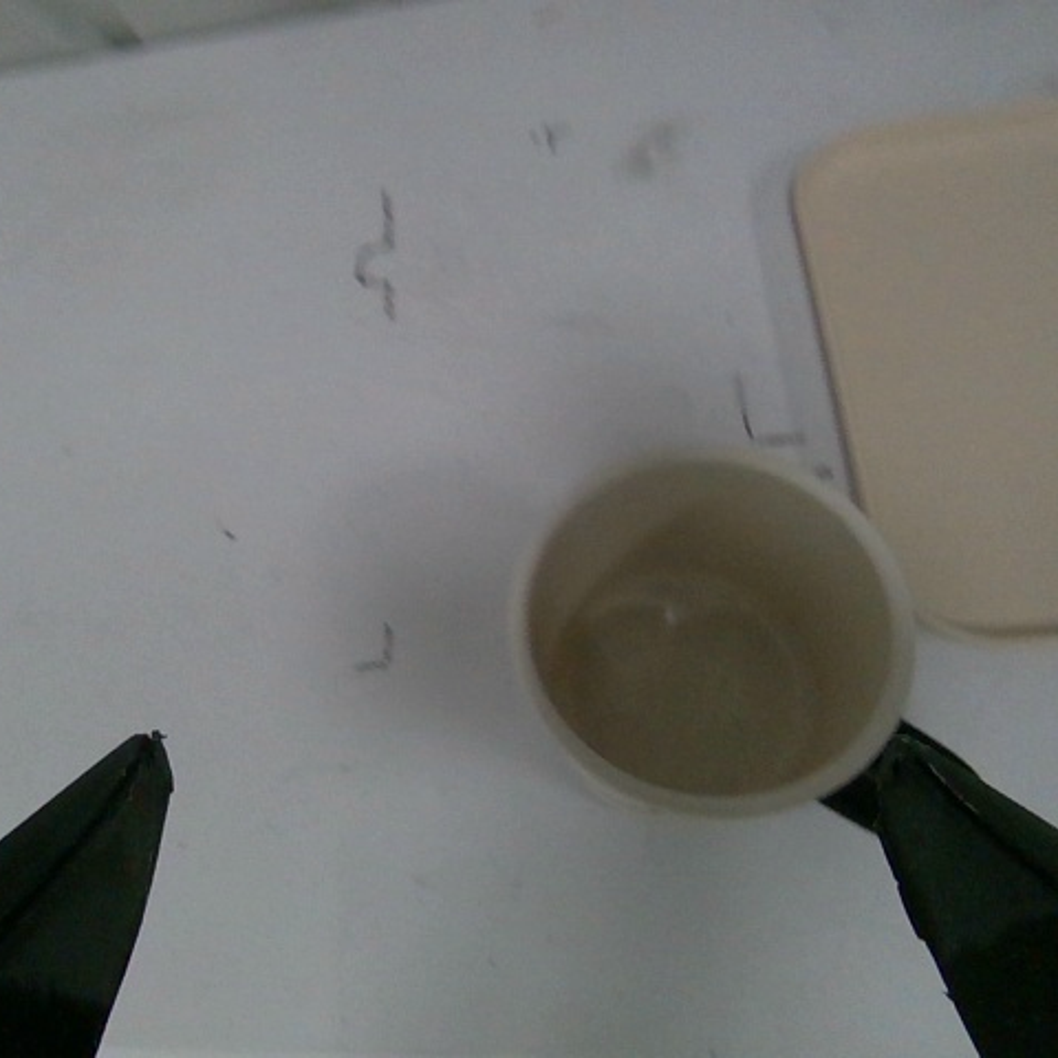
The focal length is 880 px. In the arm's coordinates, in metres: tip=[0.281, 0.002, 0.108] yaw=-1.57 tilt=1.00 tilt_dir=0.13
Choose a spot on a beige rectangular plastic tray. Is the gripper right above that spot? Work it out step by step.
Beige rectangular plastic tray: at (966, 241)
Going straight down, the gripper lands at: (560, 885)
Offset right in the picture ≈ 0.170 m
Offset up in the picture ≈ 0.233 m
Picture right, in the arm's axes = (cos(yaw), sin(yaw)) = (cos(-1.57), sin(-1.57)) = (0.001, -1.000)
Picture up, in the arm's axes = (-sin(yaw), cos(yaw)) = (1.000, 0.001)
Move = offset right * picture right + offset up * picture up = 0.170 * (0.001, -1.000) + 0.233 * (1.000, 0.001) = (0.233, -0.170) m
New position = tip + move = (0.281, 0.002) + (0.233, -0.170) = (0.514, -0.168) m
Distance to move = sqrt(0.233^2 + (-0.170)^2) = 0.288 m
Lined up (within 0.02 m)? 0.288 >= 0.02, so no
